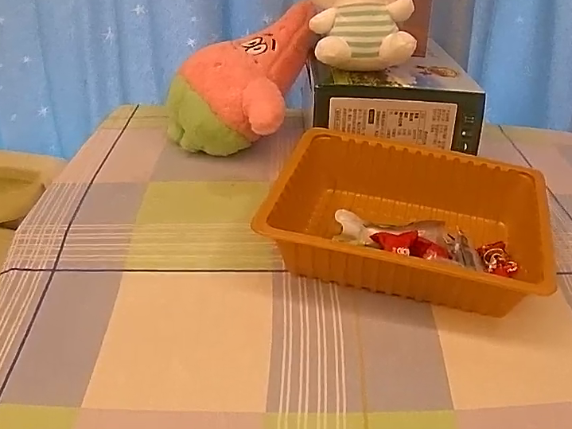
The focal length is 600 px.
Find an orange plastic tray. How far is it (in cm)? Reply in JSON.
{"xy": [389, 182], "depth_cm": 66.8}
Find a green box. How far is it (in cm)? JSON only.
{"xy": [425, 99], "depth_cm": 66.1}
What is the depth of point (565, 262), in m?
0.625
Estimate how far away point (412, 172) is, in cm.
65.7
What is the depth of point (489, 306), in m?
0.534
